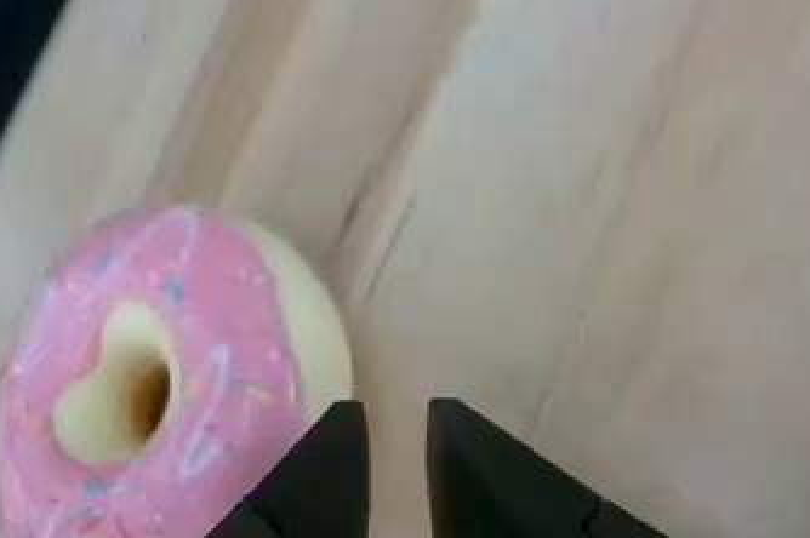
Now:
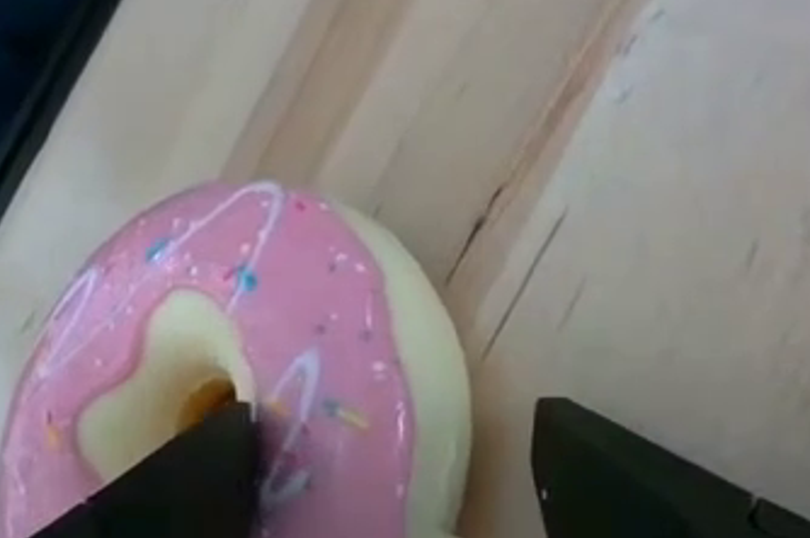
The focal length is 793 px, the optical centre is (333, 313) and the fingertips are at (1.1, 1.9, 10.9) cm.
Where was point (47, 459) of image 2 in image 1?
[29, 442]
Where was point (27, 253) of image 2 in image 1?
out of view
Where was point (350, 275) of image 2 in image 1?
[249, 286]
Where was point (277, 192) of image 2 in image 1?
[192, 216]
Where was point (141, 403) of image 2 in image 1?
[100, 390]
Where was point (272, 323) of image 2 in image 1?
[194, 326]
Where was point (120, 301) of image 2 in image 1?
[77, 309]
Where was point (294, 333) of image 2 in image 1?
[210, 333]
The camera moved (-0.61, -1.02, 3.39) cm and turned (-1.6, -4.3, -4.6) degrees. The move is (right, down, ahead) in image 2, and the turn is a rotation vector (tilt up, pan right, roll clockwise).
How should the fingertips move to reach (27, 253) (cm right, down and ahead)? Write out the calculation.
In image 1: out of view, so can't triangulate
Depth ≈ 20.6 cm
Right of the camera = (x - centre x) · depth / focal length = (27 - 333) · 20.6 / 793 = -7.9 cm
Down from the camera = (y - centre y) · depth / focal length = (253 - 313) · 20.6 / 793 = -1.6 cm
From the fingertips = (right, down, depth) - fingertips = (-7.9, -1.6, 20.6) - (1.1, 1.9, 10.9) = (-9.0, -3.5, 9.7) cm
Would closing now pinch that exact spot? no
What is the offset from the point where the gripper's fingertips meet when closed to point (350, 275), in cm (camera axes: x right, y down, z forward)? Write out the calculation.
In image 1: (249, 286)
Lens distortion: small
Corrected for the turn = (249, 286) rotated by (1.6, 4.3, 4.6) degrees = (312, 260)
Disparity in x = 312 - 350 = -38 px
Pixels from centre = 312 - 333 = -21 px
Depth = (focal length · move right - pixels from centre · move ahead) / disparity = (793 · (-0.61) - (-21) · 3.39) / (-38) = (-483.73 - (-71.19)) / (-38) = -412.54 / (-38) = 10.9 cm
Right of the camera = (x - centre x) · depth / focal length = (350 - 333) · 10.9 / 793 = 0.2 cm
Down from the camera = (y - centre y) · depth / focal length = (275 - 313) · 10.9 / 793 = -0.5 cm
From the fingertips = (right, down, depth) - fingertips = (0.2, -0.5, 10.9) - (1.1, 1.9, 10.9) = (-0.9, -2.4, 0.0) cm
Would closing now pinch that exact spot? no
